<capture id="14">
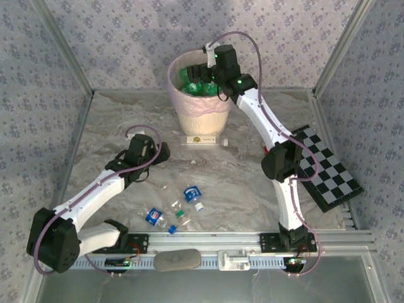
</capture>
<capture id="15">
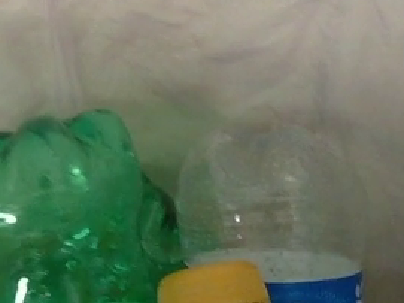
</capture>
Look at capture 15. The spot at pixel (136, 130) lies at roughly 24 centimeters from the camera.
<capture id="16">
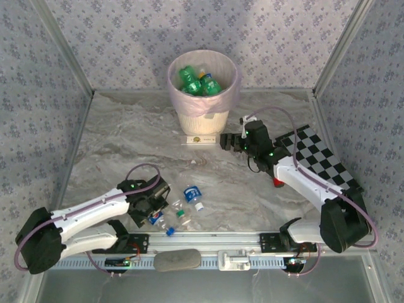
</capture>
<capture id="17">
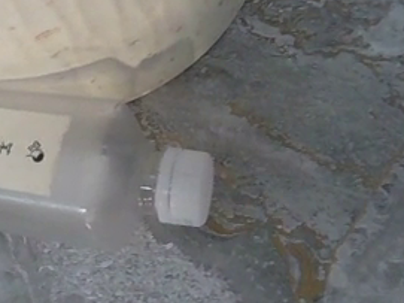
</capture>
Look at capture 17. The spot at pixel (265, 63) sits 29 centimeters from the camera.
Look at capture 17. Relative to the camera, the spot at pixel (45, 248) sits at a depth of 27 centimeters.
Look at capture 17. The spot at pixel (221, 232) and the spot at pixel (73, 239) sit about 6 centimeters from each other.
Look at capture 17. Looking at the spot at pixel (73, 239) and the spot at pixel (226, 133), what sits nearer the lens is the spot at pixel (73, 239).
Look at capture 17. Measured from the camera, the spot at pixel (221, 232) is 26 centimeters away.
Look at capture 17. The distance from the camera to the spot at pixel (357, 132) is 27 centimeters.
